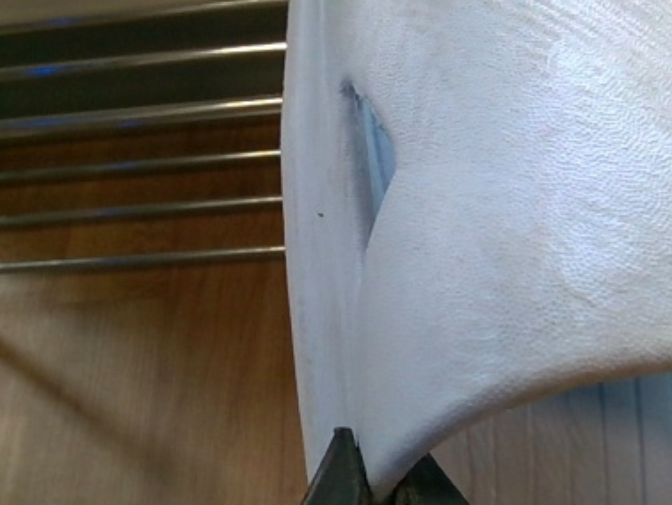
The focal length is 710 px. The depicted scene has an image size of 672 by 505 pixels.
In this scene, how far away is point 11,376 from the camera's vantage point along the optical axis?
0.586 meters

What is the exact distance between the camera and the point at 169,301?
623 mm

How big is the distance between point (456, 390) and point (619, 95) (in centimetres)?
4.8

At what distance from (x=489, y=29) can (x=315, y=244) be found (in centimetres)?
4.1

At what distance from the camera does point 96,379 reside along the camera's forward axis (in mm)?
580

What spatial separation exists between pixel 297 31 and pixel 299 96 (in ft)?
0.048

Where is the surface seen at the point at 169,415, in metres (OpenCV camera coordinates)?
(-0.133, 0.130, 0.557)

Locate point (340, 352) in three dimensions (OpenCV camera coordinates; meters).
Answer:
(0.001, 0.015, 0.102)

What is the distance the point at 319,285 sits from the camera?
0.112m

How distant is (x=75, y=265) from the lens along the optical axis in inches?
25.20

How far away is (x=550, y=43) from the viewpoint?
0.101m

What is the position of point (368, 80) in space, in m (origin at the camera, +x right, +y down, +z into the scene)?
(0.005, -0.027, 0.113)

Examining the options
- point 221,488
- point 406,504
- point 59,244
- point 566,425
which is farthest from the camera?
point 59,244

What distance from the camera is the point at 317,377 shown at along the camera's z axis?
0.348ft

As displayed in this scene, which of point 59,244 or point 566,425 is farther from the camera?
point 59,244

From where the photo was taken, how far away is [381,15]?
118 mm

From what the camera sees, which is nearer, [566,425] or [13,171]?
[566,425]

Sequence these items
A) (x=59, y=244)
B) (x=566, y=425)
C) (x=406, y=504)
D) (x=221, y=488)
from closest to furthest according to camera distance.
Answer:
(x=406, y=504)
(x=566, y=425)
(x=221, y=488)
(x=59, y=244)

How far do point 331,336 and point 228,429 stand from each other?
1.529ft

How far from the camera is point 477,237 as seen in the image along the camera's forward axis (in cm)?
8.5

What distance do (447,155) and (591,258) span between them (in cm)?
2.5

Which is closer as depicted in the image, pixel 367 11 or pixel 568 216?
pixel 568 216

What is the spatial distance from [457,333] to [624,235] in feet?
0.075
